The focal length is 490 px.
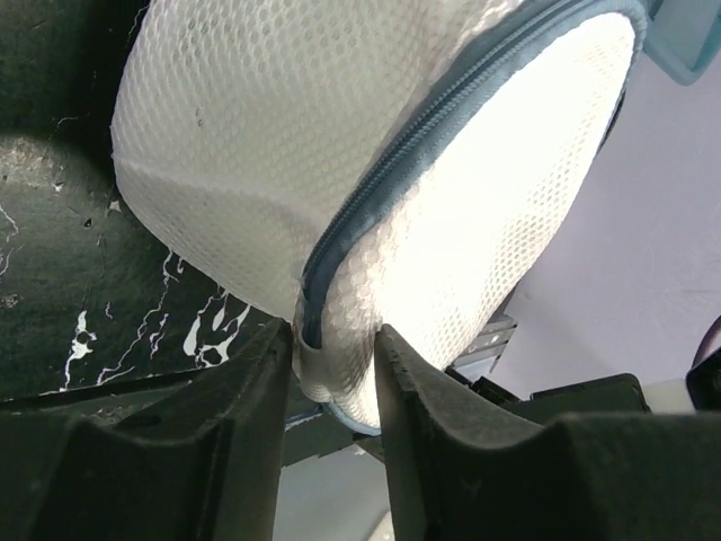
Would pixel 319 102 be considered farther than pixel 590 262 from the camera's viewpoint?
No

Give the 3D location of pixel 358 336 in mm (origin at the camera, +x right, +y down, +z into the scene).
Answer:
(-1, 18, 131)

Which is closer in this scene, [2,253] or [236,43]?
[236,43]

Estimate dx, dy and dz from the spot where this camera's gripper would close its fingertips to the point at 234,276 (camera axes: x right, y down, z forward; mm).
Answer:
(-34, -17, 17)

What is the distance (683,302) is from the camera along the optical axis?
627 mm

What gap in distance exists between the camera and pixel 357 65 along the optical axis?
0.116 m

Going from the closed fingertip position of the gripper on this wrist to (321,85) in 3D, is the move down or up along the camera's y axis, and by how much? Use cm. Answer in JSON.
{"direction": "up", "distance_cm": 6.5}

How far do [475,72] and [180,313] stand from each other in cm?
21.3

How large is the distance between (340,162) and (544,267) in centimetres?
66.5

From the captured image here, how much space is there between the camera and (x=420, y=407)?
0.083m

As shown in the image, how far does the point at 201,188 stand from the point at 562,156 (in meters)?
0.136

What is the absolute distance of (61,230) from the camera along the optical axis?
7.62 inches

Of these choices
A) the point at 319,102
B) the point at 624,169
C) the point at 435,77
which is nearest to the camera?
the point at 435,77

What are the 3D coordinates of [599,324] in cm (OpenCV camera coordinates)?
(33.1, 7.4, 68.6)

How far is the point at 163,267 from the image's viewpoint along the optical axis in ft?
0.786

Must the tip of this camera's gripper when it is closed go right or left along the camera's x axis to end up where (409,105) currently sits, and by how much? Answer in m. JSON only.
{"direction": "right", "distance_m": 0.020}

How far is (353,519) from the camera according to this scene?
651 millimetres

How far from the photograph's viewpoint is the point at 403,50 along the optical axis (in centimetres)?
10.9

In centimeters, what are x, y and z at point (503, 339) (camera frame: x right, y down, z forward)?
(21.8, 10.7, 75.8)

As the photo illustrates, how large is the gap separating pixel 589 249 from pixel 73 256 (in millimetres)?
662

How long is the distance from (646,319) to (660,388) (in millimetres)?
485

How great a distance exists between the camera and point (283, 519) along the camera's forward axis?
1.597 ft

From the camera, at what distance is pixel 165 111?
0.473 feet

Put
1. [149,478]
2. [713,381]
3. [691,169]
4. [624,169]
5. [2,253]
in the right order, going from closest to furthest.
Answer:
[149,478]
[2,253]
[713,381]
[691,169]
[624,169]

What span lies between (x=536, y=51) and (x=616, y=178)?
65.6cm

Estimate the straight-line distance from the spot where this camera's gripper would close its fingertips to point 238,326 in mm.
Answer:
167

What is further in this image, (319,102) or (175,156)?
(175,156)
